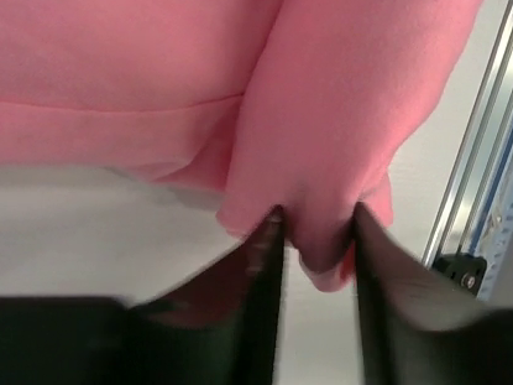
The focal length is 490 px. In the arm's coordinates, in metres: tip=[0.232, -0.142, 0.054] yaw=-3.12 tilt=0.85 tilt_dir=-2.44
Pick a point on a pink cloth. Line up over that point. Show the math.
Pink cloth: pixel (237, 25)
Going straight down, the gripper lands at: (315, 214)
Error right in the picture ≈ 0.001 m
Error up in the picture ≈ 0.053 m
Picture right, in the arm's axes = (cos(yaw), sin(yaw)) = (cos(-3.12), sin(-3.12)) = (-1.000, -0.022)
Picture up, in the arm's axes = (-sin(yaw), cos(yaw)) = (0.022, -1.000)
Move = error right × picture right + error up × picture up = 0.001 × (-1.000, -0.022) + 0.053 × (0.022, -1.000) = (0.000, -0.053) m
New position = tip + move = (0.232, -0.142) + (0.000, -0.053) = (0.232, -0.195) m
Distance to move = √(0.000² + (-0.053)²) = 0.053 m
Already lined up (within 0.02 m)? 0.053 ≥ 0.02, so no
